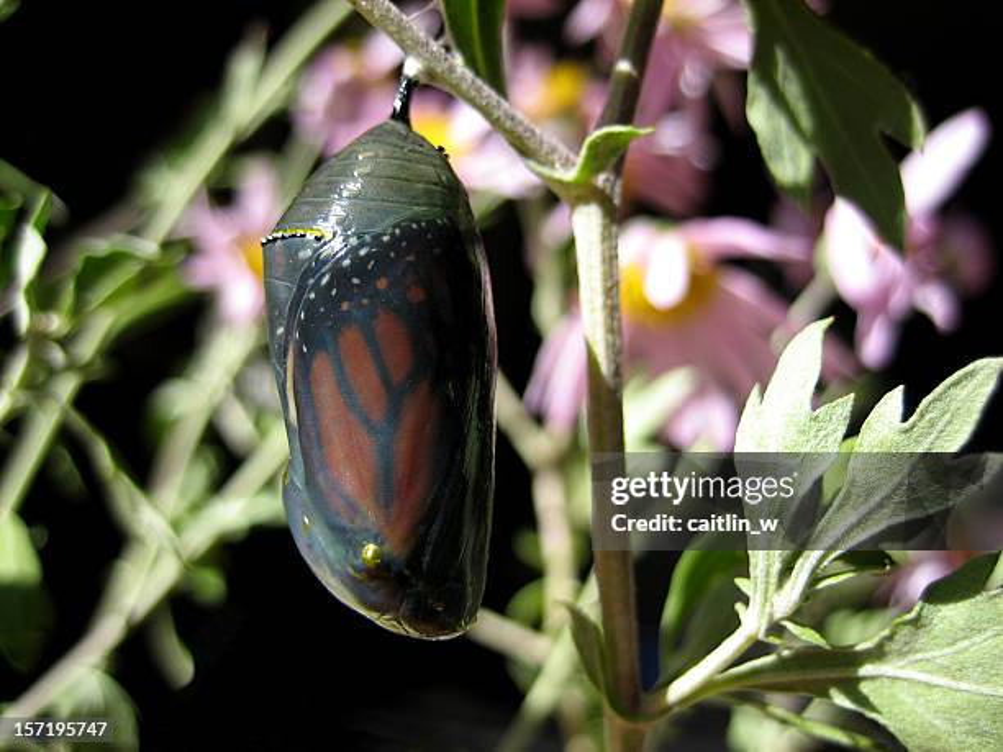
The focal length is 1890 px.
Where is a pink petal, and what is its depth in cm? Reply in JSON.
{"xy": [743, 240], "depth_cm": 15.4}
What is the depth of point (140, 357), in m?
0.206
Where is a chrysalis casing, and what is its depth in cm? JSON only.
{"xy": [387, 379], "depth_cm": 9.4}
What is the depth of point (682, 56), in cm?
16.4
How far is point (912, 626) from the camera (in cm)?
9.6
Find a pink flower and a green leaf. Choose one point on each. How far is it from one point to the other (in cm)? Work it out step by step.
Pink flower: pixel (684, 323), depth ≈ 16.2 cm
Green leaf: pixel (790, 448), depth ≈ 9.3 cm
Difference in the image plane ≈ 0.8 cm
Depth difference = 16.2 - 9.3 = 6.9 cm
Total distance = √(difference in the image plane² + depth difference²) = √(0.8² + 6.9²) = 6.9 cm
